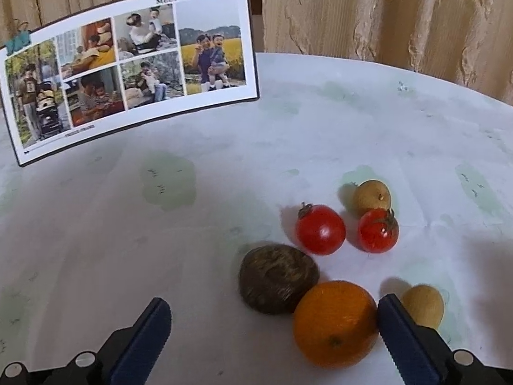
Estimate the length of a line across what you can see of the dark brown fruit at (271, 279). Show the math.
Physical size ~ 3.9 cm
Edge pixels: (249, 307), (297, 248)
Size in pixels = sqrt((297 - 249)**2 + (307 - 248)**2) = 76 px
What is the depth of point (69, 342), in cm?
11.9
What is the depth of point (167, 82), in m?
0.260
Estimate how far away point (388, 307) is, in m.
0.102
